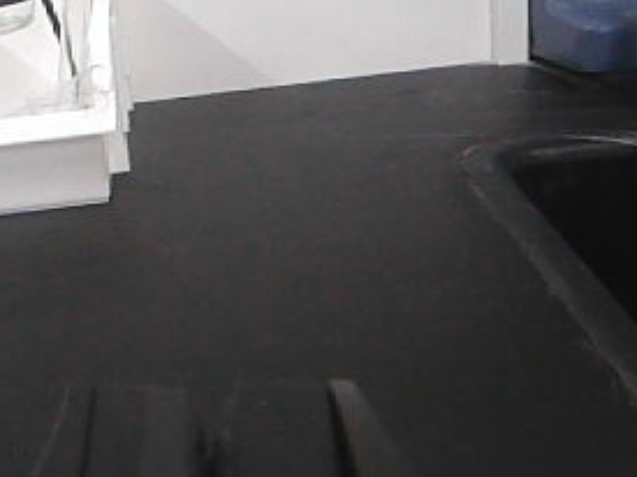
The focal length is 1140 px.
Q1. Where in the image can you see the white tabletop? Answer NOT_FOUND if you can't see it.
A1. NOT_FOUND

Q2. Between pixel (274,429) and pixel (177,279), how far is it? Measure in m.
A2. 0.494

Q3. Give the pixel coordinates of the sunken black sink. Answer NOT_FOUND if you can't see it.
A3. (631,269)

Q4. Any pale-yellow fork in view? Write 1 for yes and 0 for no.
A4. 0

